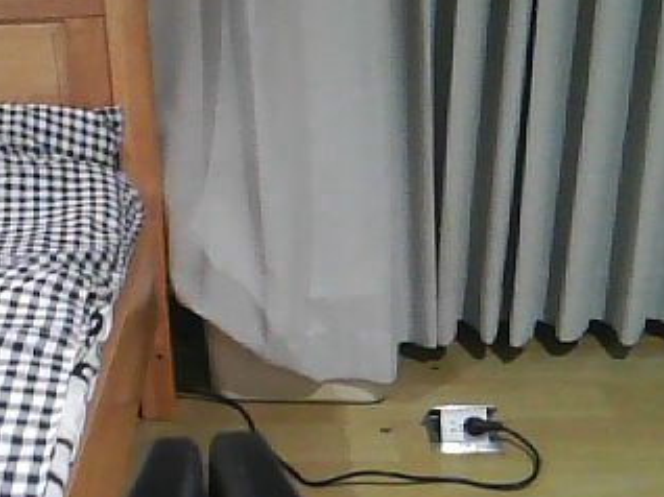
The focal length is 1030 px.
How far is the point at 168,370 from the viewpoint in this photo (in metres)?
1.810

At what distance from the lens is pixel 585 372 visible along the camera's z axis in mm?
2026

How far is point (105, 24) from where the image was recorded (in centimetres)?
158.3

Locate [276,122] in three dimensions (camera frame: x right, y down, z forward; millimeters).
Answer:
(-90, -209, 1717)

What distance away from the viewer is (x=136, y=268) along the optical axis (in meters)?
1.509

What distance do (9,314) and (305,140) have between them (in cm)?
83.4

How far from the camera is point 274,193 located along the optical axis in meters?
1.737

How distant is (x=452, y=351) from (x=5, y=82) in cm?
100.9

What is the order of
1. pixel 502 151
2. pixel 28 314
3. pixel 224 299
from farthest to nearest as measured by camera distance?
pixel 502 151, pixel 224 299, pixel 28 314

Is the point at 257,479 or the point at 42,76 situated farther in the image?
the point at 42,76

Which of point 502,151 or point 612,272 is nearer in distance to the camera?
point 502,151

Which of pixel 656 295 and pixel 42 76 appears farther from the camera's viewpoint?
pixel 656 295

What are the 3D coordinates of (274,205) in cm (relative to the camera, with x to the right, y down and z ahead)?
(-9.5, -7.2, 174.1)

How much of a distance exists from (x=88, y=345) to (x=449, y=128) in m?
0.971

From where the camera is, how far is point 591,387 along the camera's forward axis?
1978 millimetres

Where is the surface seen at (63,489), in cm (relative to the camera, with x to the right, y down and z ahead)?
(-23.8, 21.6, 90.7)

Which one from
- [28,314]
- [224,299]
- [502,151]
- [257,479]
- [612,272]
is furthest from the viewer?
[612,272]

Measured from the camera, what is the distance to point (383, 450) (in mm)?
1787

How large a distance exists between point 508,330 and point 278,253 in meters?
0.558

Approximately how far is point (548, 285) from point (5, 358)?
1.325m

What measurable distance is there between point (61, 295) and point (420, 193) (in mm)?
959

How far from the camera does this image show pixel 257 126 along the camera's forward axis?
1696mm

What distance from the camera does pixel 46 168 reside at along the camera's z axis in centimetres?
147.7
